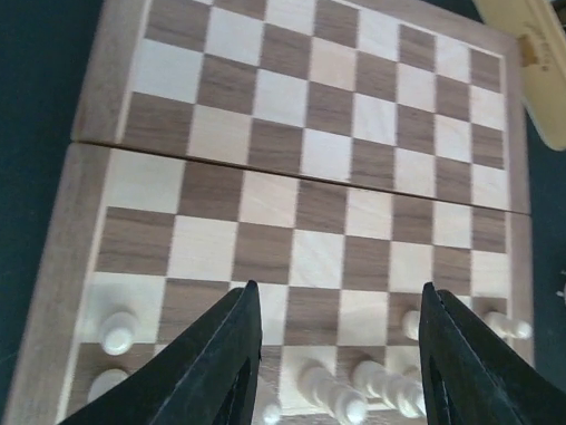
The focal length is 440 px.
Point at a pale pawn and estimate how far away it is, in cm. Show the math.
Pixel: (400, 392)
Endpoints: (385, 402), (398, 375)
Span in the image = √((398 - 385)² + (402 - 375)²) = 30 px
Actual span ≈ 1.4 cm
Depth = focal length × actual span / span in the image = 440 × 1.4 / 30 = 20.5 cm
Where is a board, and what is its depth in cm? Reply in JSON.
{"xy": [252, 56], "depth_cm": 24.8}
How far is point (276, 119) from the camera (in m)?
0.246
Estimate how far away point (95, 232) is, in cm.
19.7
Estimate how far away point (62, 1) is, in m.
0.234
